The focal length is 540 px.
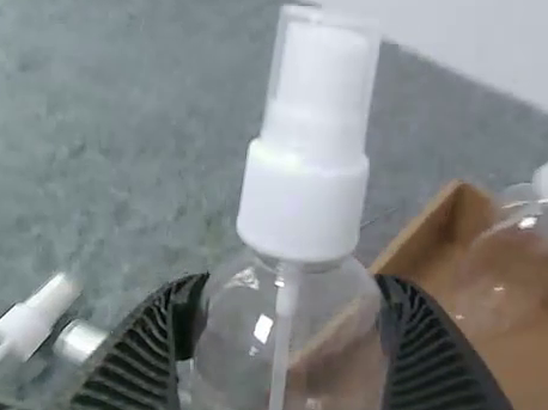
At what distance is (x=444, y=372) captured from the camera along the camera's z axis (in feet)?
0.305

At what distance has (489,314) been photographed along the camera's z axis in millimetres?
384

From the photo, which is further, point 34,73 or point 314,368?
point 34,73

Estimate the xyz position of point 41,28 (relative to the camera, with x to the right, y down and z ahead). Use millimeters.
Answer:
(-230, -176, 547)

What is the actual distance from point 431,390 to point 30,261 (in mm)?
352

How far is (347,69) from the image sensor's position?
95mm

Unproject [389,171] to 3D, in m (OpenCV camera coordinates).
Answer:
(0.104, -0.030, 0.481)

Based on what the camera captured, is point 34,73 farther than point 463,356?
Yes

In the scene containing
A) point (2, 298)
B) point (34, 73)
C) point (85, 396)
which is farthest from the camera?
point (34, 73)

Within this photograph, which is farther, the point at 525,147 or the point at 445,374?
the point at 525,147

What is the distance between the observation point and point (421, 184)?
472 millimetres

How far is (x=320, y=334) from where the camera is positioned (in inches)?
4.43

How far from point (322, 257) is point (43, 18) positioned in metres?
0.548

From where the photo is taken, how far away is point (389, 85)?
0.550 metres

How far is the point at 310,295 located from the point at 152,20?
1.669 ft

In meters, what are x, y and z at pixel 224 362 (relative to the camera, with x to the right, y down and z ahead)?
(-0.010, 0.033, 0.116)

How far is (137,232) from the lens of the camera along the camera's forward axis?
400mm

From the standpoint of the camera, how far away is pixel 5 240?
0.392 metres

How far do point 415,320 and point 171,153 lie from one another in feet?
1.195

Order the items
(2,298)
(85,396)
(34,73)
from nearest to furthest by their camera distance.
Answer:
1. (85,396)
2. (2,298)
3. (34,73)

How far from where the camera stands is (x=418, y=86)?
54.8 centimetres

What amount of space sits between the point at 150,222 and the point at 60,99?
0.164m

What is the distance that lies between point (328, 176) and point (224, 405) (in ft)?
0.185
